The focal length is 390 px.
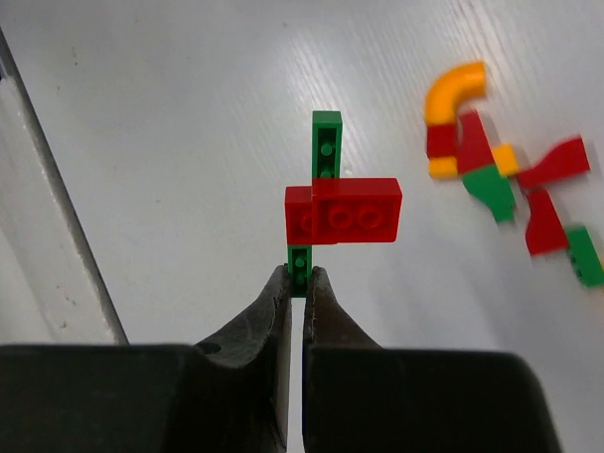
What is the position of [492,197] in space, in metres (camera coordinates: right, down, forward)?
(0.104, -0.016, 0.208)

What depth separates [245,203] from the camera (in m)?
0.301

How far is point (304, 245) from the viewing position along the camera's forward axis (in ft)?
0.415

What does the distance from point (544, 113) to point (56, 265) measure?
1.494 ft

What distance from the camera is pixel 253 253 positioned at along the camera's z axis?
0.304 metres

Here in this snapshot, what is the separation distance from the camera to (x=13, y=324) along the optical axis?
0.496m

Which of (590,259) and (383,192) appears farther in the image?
(590,259)

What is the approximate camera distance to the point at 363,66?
245 millimetres

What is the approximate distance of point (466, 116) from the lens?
21.0cm

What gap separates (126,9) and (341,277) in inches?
11.12

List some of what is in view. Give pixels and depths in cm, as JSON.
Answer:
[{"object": "red lego", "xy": [353, 211], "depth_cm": 10.5}, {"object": "long green lego", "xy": [327, 140], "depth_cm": 10.6}]

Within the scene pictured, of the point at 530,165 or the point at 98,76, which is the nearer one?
the point at 530,165

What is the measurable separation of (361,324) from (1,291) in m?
0.476

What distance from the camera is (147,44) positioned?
1.056ft

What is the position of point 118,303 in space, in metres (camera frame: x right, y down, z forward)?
(-0.180, 0.076, 0.387)

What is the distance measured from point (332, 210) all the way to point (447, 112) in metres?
0.142

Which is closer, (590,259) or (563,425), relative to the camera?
(590,259)

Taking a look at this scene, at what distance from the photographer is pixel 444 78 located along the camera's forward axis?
21.4 centimetres
